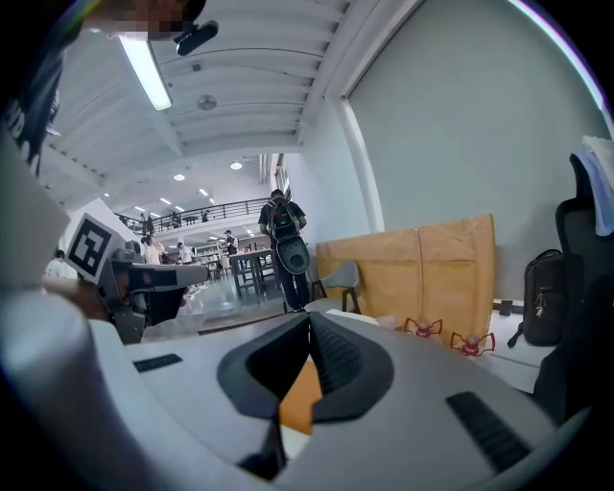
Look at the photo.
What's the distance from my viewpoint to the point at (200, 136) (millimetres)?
1603
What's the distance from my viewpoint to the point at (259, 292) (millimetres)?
2533
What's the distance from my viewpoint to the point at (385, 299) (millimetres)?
1059
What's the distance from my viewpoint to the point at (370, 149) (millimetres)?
1152
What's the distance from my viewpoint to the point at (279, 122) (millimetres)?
1823
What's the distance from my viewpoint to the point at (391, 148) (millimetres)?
947
